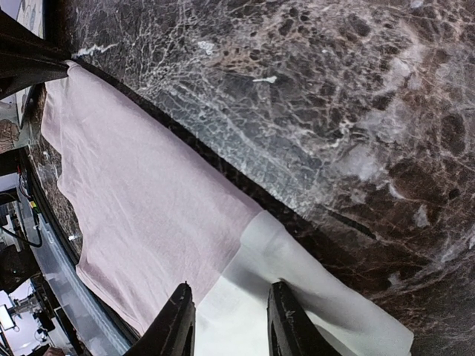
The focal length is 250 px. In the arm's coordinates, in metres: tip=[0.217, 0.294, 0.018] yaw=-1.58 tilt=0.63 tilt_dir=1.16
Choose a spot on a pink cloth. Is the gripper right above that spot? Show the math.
Pink cloth: at (164, 220)
Where the gripper would land: (242, 296)
Gap right in the image ~ -0.044 m
Gap up in the image ~ 0.026 m
Image right, in the arm's axes = (cos(yaw), sin(yaw)) = (cos(-1.58), sin(-1.58)) = (-0.009, -1.000)
Image up, in the arm's axes = (-sin(yaw), cos(yaw)) = (1.000, -0.009)
Move = gap right * image right + gap up * image up = -0.044 * (-0.009, -1.000) + 0.026 * (1.000, -0.009) = (0.026, 0.044) m
Goal = tip + move = (0.217, 0.294) + (0.026, 0.044) = (0.243, 0.338) m
Length of the move = sqrt(0.026**2 + 0.044**2) = 0.051 m
Lined up (within 0.02 m)? 0.051 >= 0.02, so no
